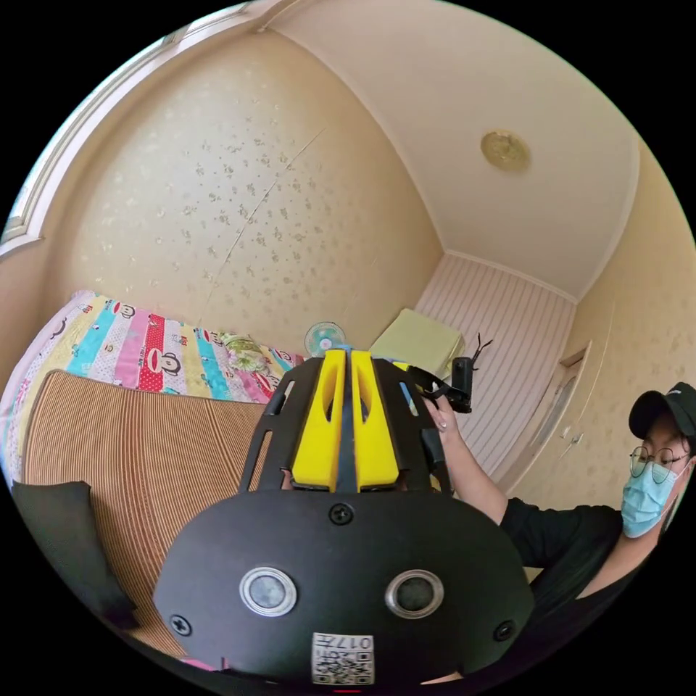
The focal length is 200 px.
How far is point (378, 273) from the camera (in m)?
2.132
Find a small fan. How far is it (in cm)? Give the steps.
Position in the image: (322, 337)
Opposite edges: (305, 346), (341, 329)
Apparent size = √((341 - 305)² + (346 - 329)²) = 40 px
True size ≈ 34.4 cm
Distance = focal length × true size / apparent size = 200 × 34.4 / 40 = 172.0 cm
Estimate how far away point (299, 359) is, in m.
1.824
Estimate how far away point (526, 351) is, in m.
2.085
